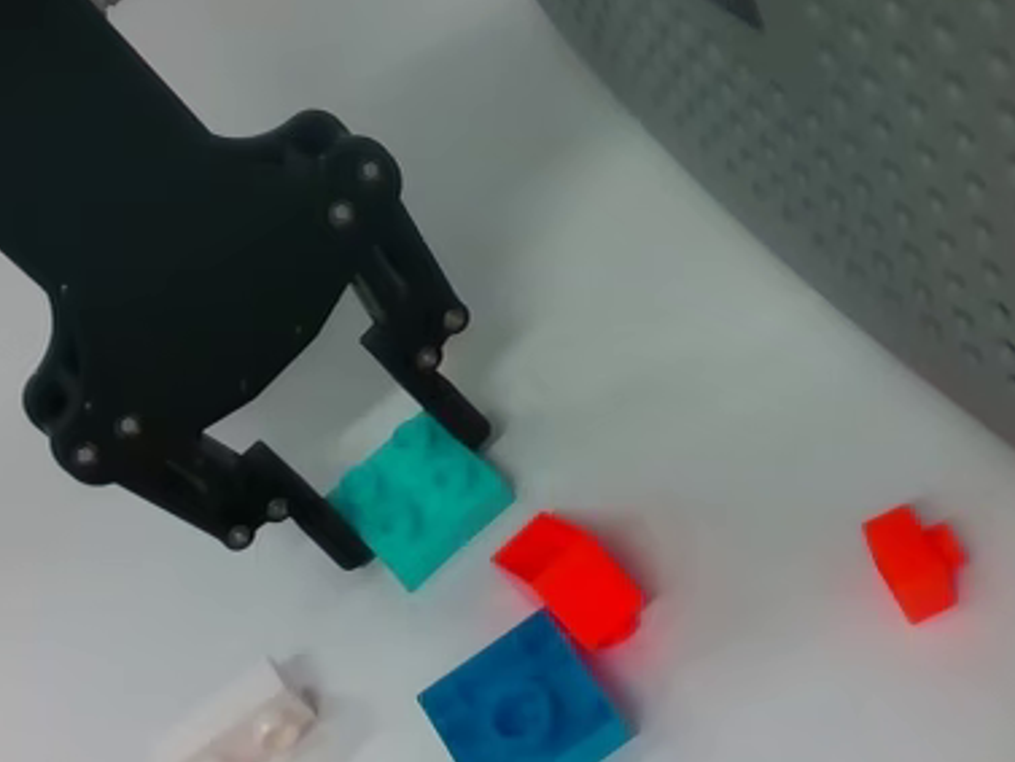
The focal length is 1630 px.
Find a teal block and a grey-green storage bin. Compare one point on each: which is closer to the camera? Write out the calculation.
Teal block: at (429, 502), depth ≈ 36.0 cm
Grey-green storage bin: at (1010, 125), depth ≈ 22.6 cm
Compare the depths: 22.6 < 36.0
Closer: grey-green storage bin
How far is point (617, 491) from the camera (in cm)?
35.3
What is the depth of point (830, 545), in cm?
32.6
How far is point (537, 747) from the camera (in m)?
0.315
